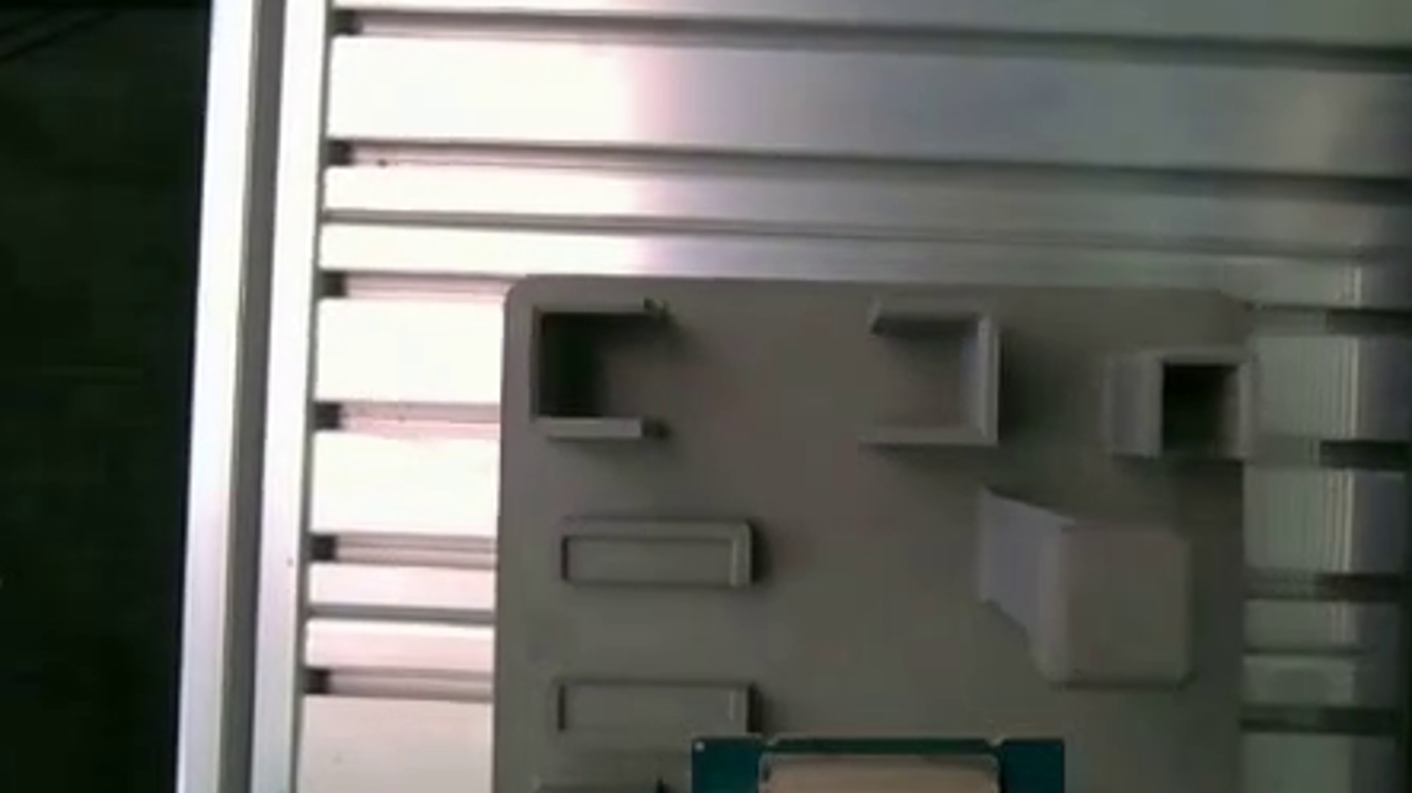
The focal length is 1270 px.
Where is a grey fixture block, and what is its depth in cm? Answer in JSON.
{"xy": [1094, 593], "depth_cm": 23.0}
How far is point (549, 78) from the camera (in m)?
0.381
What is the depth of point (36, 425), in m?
1.227
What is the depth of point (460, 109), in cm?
38.1
